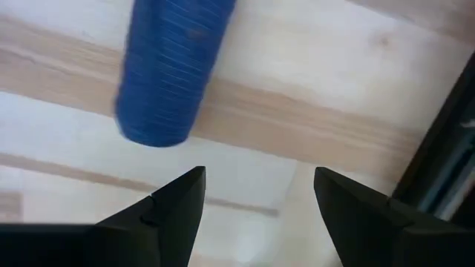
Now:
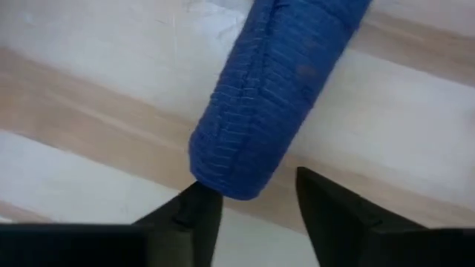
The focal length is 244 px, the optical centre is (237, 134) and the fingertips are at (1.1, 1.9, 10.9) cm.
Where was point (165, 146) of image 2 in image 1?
[102, 80]
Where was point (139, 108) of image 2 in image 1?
[68, 43]
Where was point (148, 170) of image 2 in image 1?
[90, 103]
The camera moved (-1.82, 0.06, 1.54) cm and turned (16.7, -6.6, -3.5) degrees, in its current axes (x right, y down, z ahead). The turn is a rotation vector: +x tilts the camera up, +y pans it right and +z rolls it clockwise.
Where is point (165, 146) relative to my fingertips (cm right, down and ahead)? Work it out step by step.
Match in image 1: (102, 80)
Lens distortion: small
Corrected for the turn = (102, 80) rotated by (-16.7, 6.6, 3.5) degrees = (141, 146)
Parallax in x = 141 - 165 = -24 px
Pixels from centre = 141 - 237 = -96 px
Depth = (focal length · move right - pixels from centre · move ahead) / parallax = (244 · (-1.82) - (-96) · 1.54) / (-24) = (-444.08 - (-147.84)) / (-24) = -296.24 / (-24) = 12.3 cm
Right of the camera = (x - centre x) · depth / focal length = (165 - 237) · 12.3 / 244 = -3.6 cm
Down from the camera = (y - centre y) · depth / focal length = (146 - 134) · 12.3 / 244 = 0.6 cm
From the fingertips = (right, down, depth) - fingertips = (-3.6, 0.6, 12.3) - (1.1, 1.9, 10.9) = (-4.7, -1.3, 1.4) cm
Between the fingers? no
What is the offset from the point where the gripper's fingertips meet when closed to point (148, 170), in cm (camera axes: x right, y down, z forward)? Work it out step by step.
Match in image 1: (90, 103)
Lens distortion: small, but there's too little parallax to triangulate reliably
Estimated depth ≈ 12.0 cm
Right of the camera = (x - centre x) · depth / focal length = (148 - 237) · 12.0 / 244 = -4.4 cm
Down from the camera = (y - centre y) · depth / focal length = (170 - 134) · 12.0 / 244 = 1.8 cm
From the fingertips = (right, down, depth) - fingertips = (-4.4, 1.8, 12.0) - (1.1, 1.9, 10.9) = (-5.5, -0.1, 1.1) cm
Between the fingers? no
